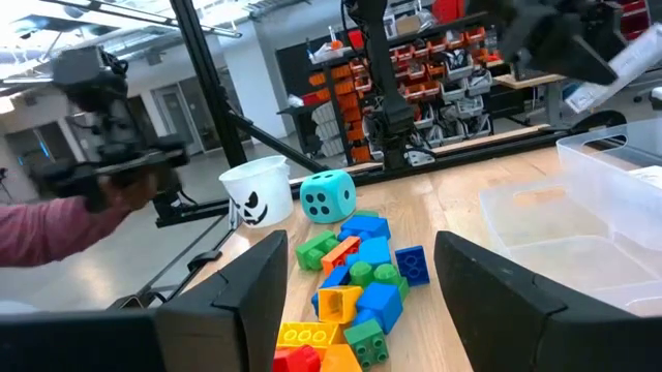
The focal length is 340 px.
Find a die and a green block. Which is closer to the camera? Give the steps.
Die: at (327, 192), depth ~ 59.7 cm
Green block: at (364, 336), depth ~ 29.7 cm
Comparison: 29.7 < 59.7
Closer: green block
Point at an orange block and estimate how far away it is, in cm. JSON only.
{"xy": [345, 248], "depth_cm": 45.1}
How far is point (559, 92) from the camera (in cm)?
232.8
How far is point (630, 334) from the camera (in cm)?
4.5
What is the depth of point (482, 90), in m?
2.06
